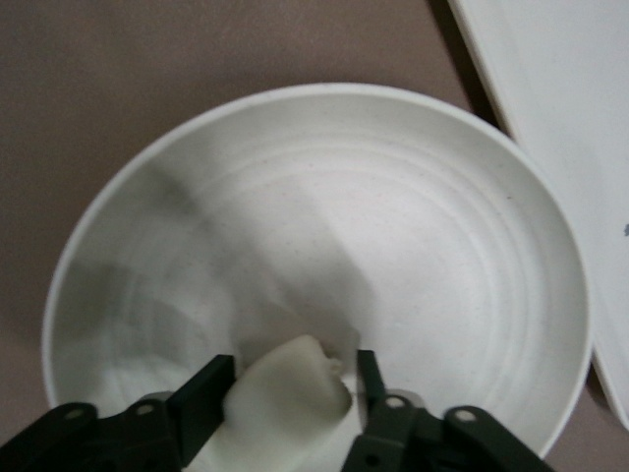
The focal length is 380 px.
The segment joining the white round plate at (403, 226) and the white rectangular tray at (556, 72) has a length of 7.8 cm.
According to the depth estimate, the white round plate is 14.8 cm from the camera.
